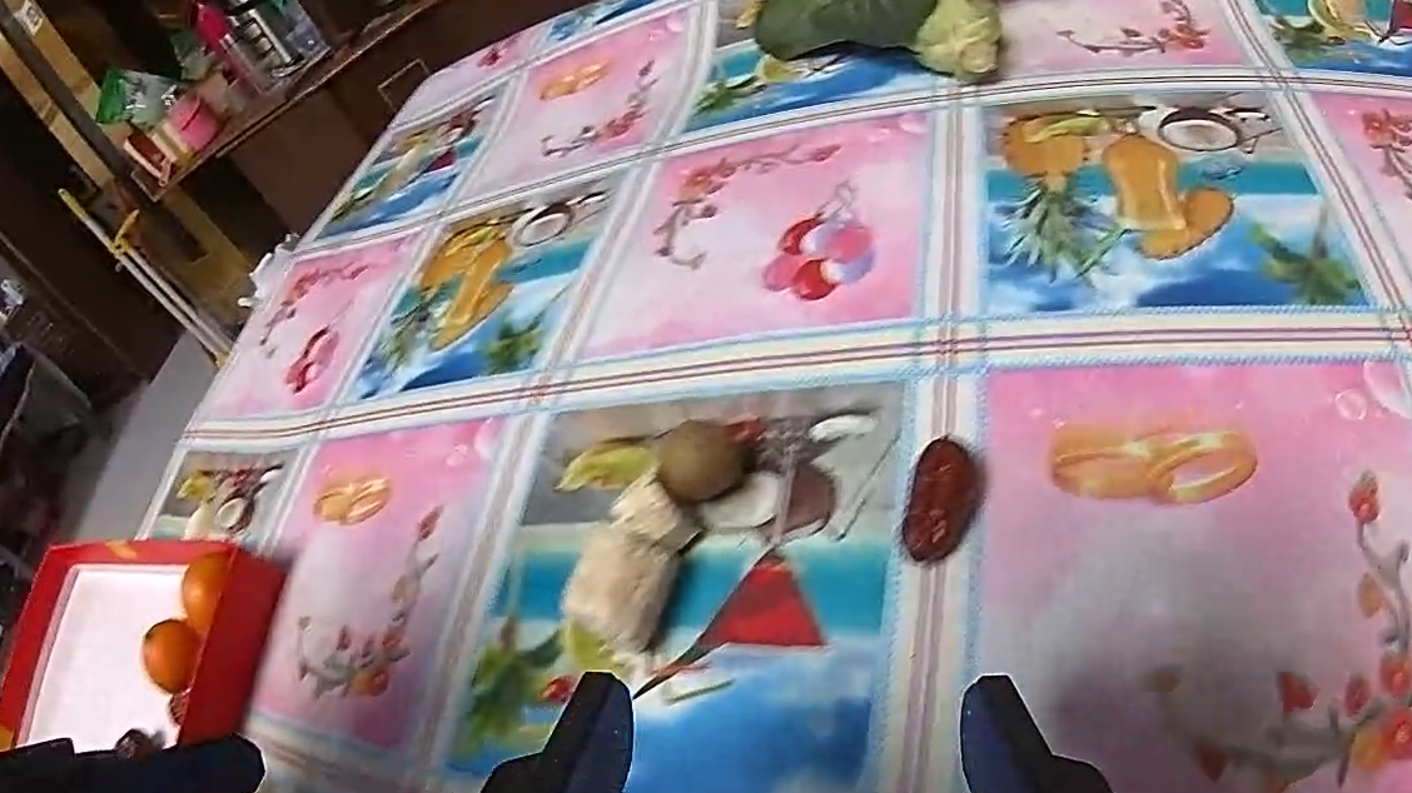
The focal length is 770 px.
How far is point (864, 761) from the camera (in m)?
0.17
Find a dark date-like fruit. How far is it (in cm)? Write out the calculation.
Pixel: (943, 503)
Edges: (929, 562), (957, 440)
Span in pixels = √((957 - 929)² + (562 - 440)²) = 125 px
True span ≈ 3.0 cm
Depth = focal length × true span / span in pixels = 770 × 3.0 / 125 = 18.5 cm
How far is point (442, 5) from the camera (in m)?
1.08
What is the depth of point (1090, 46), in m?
0.29
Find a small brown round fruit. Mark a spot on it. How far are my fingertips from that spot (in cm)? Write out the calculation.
Where the fingertips would meet: pixel (797, 703), depth ≈ 12.9 cm
Small brown round fruit: pixel (699, 463), depth ≈ 20.1 cm
Ahead = object depth - fingertip depth = 20.1 - 12.9 = 7.2 cm
Right of the fingertips ≈ -2.5 cm
Down from the fingertips ≈ -4.4 cm
Distance = √(ahead² + right² + down²) = √(7.2² + (-2.5)² + (-4.4)²) = 8.8 cm
